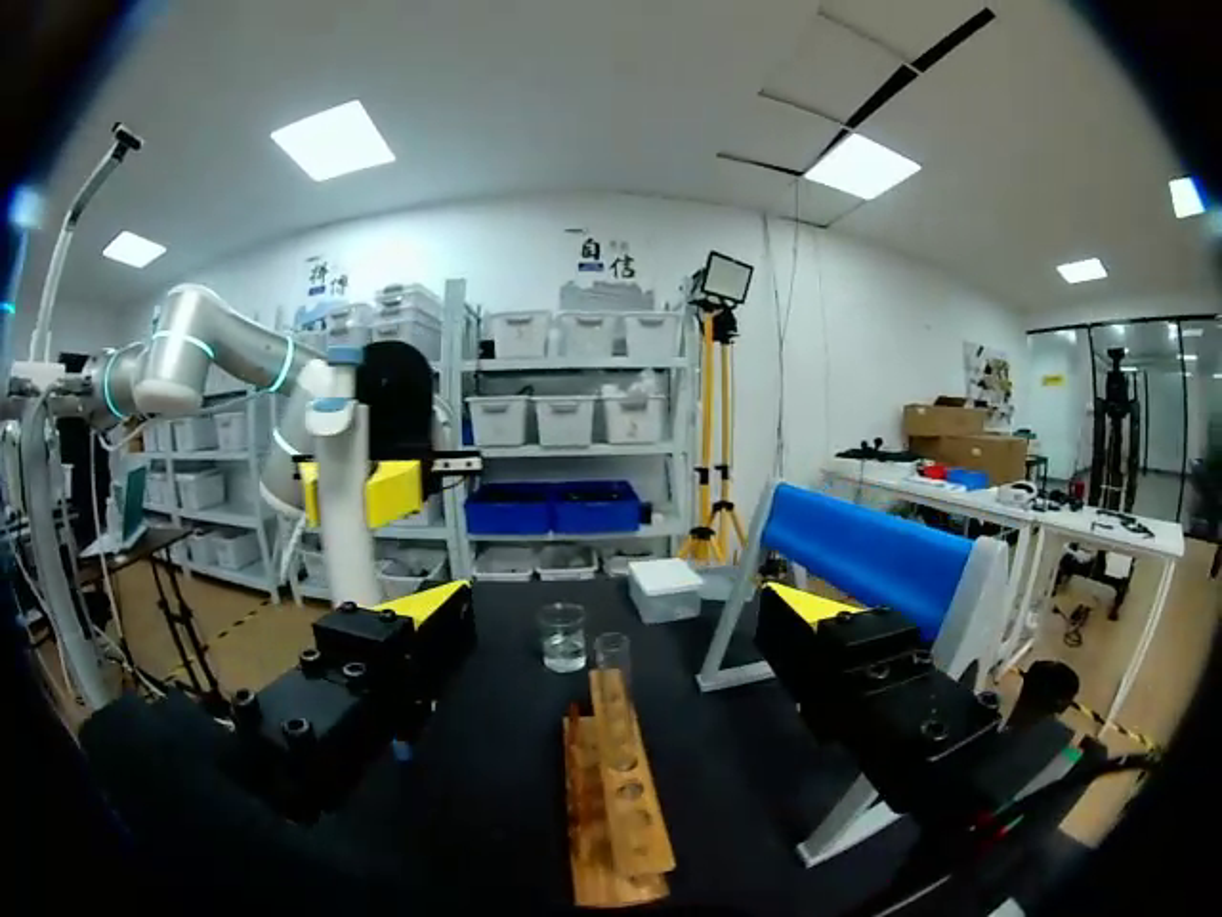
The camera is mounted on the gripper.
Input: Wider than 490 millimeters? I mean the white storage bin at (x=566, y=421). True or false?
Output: False
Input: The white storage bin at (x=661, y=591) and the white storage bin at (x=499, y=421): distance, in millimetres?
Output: 1398
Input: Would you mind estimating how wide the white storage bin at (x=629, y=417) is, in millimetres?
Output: 273
